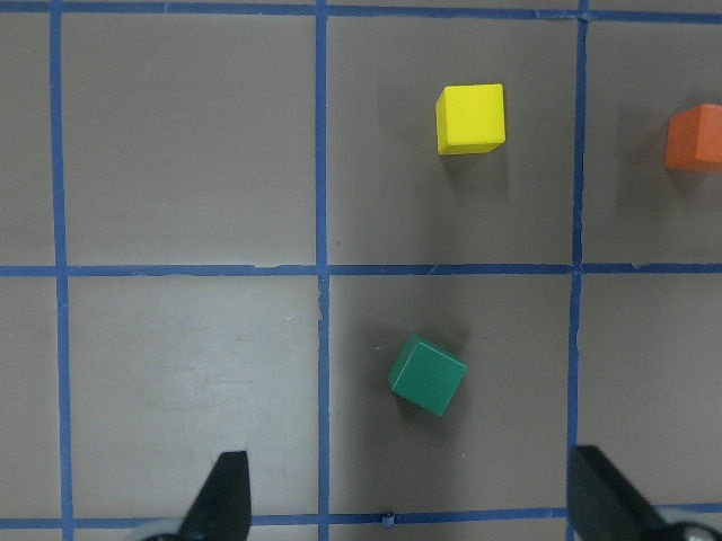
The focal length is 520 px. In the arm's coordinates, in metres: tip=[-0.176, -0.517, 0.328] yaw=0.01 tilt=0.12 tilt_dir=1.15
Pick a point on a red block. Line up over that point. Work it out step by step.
Red block: at (695, 129)
Going straight down, the gripper lands at: (362, 333)
Offset right in the picture: about 0.293 m
Offset up in the picture: about 0.176 m
Picture right, in the arm's axes = (cos(yaw), sin(yaw)) = (cos(0.01), sin(0.01)) = (1.000, 0.010)
Picture up, in the arm's axes = (-sin(yaw), cos(yaw)) = (-0.010, 1.000)
Move = offset right * picture right + offset up * picture up = 0.293 * (1.000, 0.010) + 0.176 * (-0.010, 1.000) = (0.291, 0.179) m
Target = tip + move = (-0.176, -0.517) + (0.291, 0.179) = (0.115, -0.338) m
Length of the move = sqrt(0.291^2 + 0.179^2) = 0.342 m
Lined up to begin with (within 0.02 m)? 0.342 >= 0.02, so no
